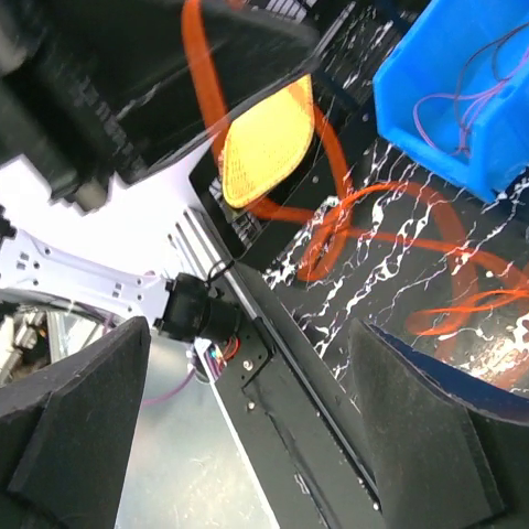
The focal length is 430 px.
How far do I shift left or right to line up with the blue bin at [515, 127]? (Unit: m) Answer: 0.227 metres to the right.
how far till the fingertips are even with the blue bin at [515, 127]
(Unit: m) Answer: 0.247 metres.
